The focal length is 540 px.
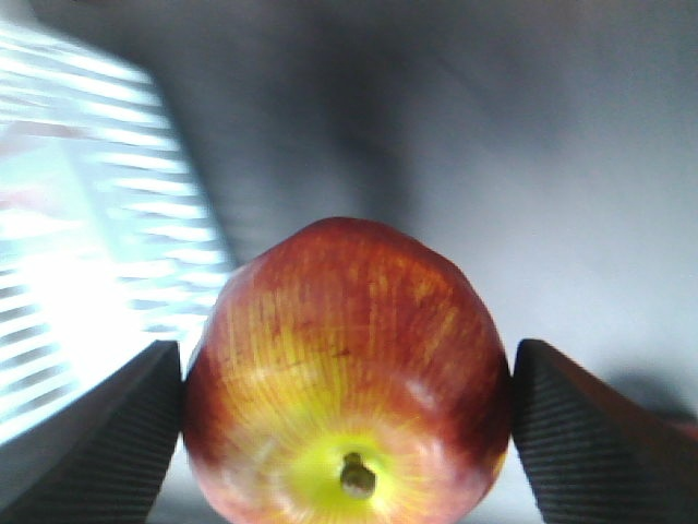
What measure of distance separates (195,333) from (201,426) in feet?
0.46

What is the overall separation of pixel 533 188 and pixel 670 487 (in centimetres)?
20.8

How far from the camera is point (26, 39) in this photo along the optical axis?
206 millimetres

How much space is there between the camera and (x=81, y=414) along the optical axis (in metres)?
0.09

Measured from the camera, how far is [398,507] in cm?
9.9

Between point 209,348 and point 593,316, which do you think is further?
point 593,316

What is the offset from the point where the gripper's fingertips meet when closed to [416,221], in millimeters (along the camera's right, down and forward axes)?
(34, -44, 159)

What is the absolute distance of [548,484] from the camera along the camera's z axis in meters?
0.10

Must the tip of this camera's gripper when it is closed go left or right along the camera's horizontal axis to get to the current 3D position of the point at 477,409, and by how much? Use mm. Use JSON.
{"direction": "right", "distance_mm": 24}

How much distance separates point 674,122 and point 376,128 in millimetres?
133

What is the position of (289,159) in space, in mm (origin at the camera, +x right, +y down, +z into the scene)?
(-32, -46, 286)

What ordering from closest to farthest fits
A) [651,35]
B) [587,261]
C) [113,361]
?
[651,35] → [113,361] → [587,261]

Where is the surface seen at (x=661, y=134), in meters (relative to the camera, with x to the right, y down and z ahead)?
(0.139, -0.051, 0.246)

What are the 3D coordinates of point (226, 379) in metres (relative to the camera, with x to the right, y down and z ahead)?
(-0.023, 0.025, 0.102)

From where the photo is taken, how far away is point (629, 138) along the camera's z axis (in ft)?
0.81

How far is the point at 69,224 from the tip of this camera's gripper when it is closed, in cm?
15.3

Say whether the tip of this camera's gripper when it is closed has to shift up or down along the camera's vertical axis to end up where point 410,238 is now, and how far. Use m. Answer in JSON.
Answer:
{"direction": "up", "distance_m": 0.032}

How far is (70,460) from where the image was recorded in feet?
0.25

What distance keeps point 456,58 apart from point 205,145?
0.14m

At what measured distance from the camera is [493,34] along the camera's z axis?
242mm

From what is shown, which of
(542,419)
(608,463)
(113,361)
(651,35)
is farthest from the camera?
(113,361)

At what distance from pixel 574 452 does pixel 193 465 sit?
0.248ft

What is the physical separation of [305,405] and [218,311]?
3.5cm

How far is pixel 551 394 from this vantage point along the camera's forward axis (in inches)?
4.07

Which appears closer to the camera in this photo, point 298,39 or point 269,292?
point 269,292

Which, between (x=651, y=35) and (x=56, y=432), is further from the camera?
(x=651, y=35)

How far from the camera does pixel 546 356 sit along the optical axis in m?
0.11
